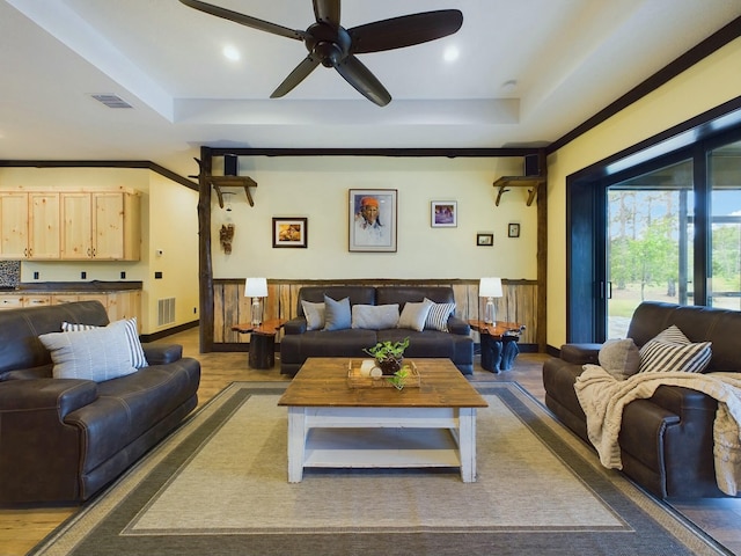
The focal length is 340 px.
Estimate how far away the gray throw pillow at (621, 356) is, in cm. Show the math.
Edges: (598, 359), (640, 359)
Real span: about 28.3 cm
Apparent span = 640 - 598 = 42 px
Depth = focal length * real span / apparent span = 340 * 28.3 / 42 = 229.1 cm
